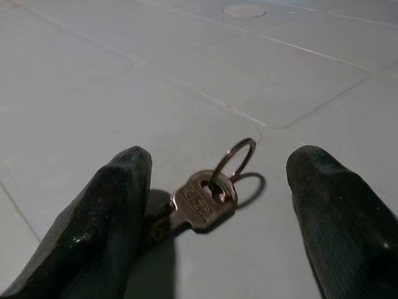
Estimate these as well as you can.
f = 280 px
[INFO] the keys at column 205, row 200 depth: 11 cm
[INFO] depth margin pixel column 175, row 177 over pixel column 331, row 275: 4 cm
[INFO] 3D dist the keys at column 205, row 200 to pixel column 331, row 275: 5 cm
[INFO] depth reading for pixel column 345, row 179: 7 cm
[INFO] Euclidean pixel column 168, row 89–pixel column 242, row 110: 5 cm
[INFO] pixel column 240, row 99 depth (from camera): 17 cm
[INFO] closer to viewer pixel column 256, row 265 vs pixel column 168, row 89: Pixel column 256, row 265
